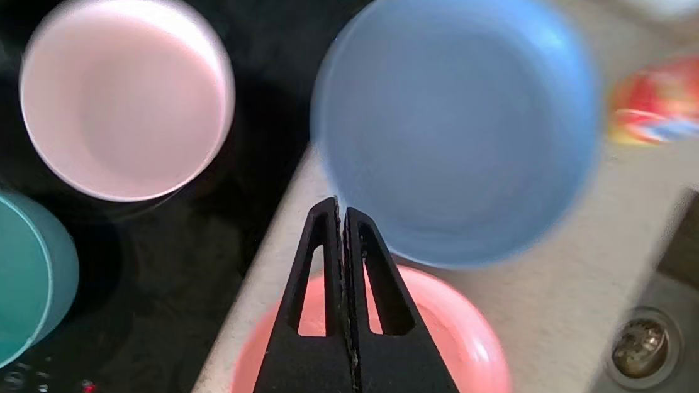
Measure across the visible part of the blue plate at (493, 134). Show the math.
Actual size ~ 21.4 cm
Opposite edges: (311, 134), (603, 134)
Apparent size = 603 - 311 = 292 px
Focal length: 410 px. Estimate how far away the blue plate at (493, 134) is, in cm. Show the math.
Depth = focal length * actual size / apparent size = 410 * 21.4 / 292 = 30.0 cm
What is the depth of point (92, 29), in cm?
26.1
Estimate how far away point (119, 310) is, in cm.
29.3
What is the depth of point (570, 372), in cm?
32.8
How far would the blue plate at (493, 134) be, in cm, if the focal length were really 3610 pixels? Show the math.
Depth = focal length * actual size / apparent size = 3610 * 21.4 / 292 = 264.6 cm
